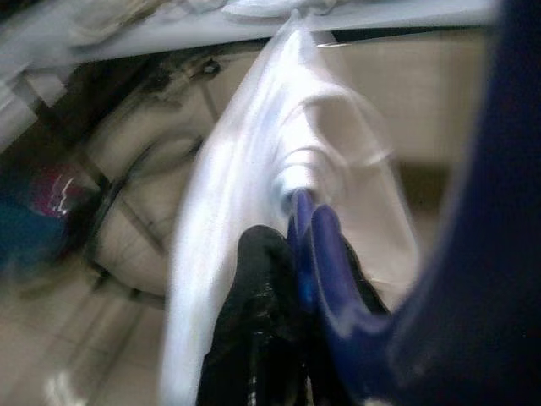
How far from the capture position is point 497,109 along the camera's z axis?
62mm

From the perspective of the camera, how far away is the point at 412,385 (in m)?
0.061

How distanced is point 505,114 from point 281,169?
0.237ft

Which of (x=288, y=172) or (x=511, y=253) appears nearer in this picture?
(x=511, y=253)

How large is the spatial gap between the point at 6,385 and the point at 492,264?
3.737 feet

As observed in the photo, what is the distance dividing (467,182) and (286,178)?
58mm

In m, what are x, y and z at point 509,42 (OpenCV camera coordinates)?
(0.044, -0.029, 0.062)

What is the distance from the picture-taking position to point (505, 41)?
63 mm

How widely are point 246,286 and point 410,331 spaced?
0.108 feet

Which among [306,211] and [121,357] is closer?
[306,211]

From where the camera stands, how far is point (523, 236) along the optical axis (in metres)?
0.062

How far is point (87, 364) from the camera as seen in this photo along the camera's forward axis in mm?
849

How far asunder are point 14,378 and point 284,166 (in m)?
1.080

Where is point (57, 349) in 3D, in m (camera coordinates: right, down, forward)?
(-0.555, 0.394, 0.873)

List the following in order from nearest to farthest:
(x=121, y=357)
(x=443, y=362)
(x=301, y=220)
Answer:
(x=443, y=362) → (x=301, y=220) → (x=121, y=357)

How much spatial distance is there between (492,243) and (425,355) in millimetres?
26

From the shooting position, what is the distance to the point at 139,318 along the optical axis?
87.9cm

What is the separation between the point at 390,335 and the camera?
0.213 feet

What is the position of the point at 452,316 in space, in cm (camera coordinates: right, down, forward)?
(3.4, 2.2, 6.3)

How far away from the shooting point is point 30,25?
75.9 centimetres

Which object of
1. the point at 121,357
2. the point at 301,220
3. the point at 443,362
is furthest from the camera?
the point at 121,357

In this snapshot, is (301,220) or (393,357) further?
(301,220)

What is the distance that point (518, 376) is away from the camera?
2.13 inches
